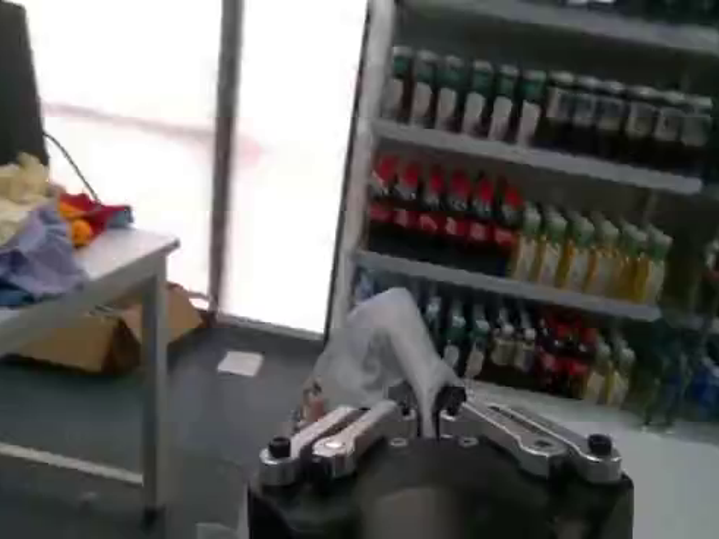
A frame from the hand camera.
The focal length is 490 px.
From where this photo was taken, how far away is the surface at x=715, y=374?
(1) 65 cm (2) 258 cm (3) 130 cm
(3)
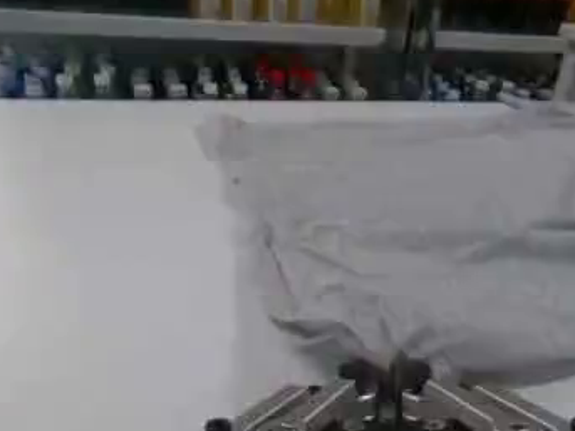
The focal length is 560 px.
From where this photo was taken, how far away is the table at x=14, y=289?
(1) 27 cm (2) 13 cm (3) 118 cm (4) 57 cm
(1)
